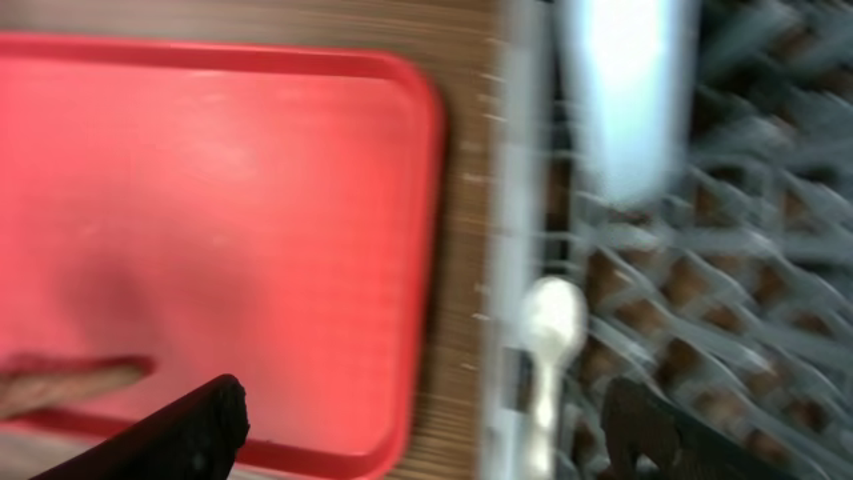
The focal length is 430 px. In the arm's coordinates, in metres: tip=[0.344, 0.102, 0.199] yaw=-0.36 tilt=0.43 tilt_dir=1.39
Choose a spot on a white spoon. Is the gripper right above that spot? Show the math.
White spoon: pixel (555, 306)
Where the gripper would land: (447, 287)
Offset right in the image ≈ 0.064 m
Offset up in the image ≈ -0.005 m
Image right, in the arm's axes = (cos(yaw), sin(yaw)) = (cos(-0.36), sin(-0.36)) = (0.936, -0.352)
Image up, in the arm's axes = (-sin(yaw), cos(yaw)) = (0.352, 0.936)
Move = offset right · image right + offset up · image up = 0.064 · (0.936, -0.352) + (-0.005) · (0.352, 0.936) = (0.058, -0.027) m
Goal = tip + move = (0.344, 0.102) + (0.058, -0.027) = (0.402, 0.075) m
Distance to move = √(0.058² + (-0.027)²) = 0.064 m
Lined up (within 0.02 m)? 0.064 ≥ 0.02, so no
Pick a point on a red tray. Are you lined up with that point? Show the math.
Red tray: pixel (220, 167)
Where the gripper would land: (447, 287)
Offset right in the image ≈ -0.167 m
Offset up in the image ≈ 0.084 m
Image right, in the arm's axes = (cos(yaw), sin(yaw)) = (cos(-0.36), sin(-0.36)) = (0.936, -0.352)
Image up, in the arm's axes = (-sin(yaw), cos(yaw)) = (0.352, 0.936)
Move = offset right · image right + offset up · image up = -0.167 · (0.936, -0.352) + 0.084 · (0.352, 0.936) = (-0.127, 0.137) m
Goal = tip + move = (0.344, 0.102) + (-0.127, 0.137) = (0.217, 0.239) m
Distance to move = √((-0.127)² + 0.137²) = 0.187 m
Lined up (within 0.02 m)? 0.187 ≥ 0.02, so no
